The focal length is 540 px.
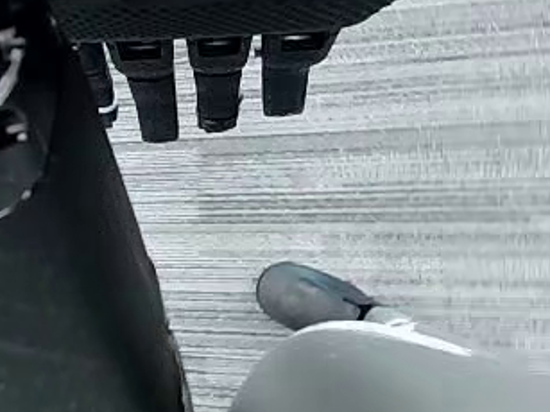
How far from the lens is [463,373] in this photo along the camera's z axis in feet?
0.423

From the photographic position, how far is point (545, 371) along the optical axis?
0.602 m

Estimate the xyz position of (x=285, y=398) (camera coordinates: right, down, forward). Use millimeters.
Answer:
(1, 40, 119)

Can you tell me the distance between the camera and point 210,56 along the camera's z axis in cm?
12.0

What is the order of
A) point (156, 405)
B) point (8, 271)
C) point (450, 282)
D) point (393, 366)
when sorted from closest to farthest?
point (8, 271)
point (156, 405)
point (393, 366)
point (450, 282)

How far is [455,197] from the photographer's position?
2.006 ft

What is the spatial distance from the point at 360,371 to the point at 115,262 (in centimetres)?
6.9

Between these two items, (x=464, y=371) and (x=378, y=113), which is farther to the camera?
(x=378, y=113)

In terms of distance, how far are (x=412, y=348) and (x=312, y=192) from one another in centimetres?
48.7

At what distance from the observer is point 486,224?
0.610 metres

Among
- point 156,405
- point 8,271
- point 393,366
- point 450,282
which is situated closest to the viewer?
point 8,271

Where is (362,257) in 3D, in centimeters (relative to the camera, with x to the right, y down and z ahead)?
(8.8, 5.2, 60.9)

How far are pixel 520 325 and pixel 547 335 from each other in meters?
0.025

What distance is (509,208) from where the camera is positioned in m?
0.610

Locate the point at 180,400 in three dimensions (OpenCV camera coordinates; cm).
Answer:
(-1.7, 3.5, 9.8)

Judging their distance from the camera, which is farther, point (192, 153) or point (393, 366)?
point (192, 153)

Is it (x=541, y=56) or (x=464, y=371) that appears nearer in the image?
(x=464, y=371)

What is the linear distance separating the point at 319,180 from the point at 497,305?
0.682 feet

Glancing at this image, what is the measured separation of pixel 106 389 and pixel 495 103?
60.7 centimetres

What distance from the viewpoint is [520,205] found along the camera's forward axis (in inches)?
24.04

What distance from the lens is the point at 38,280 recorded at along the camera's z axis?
0.062 metres

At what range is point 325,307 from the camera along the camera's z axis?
1.856 ft
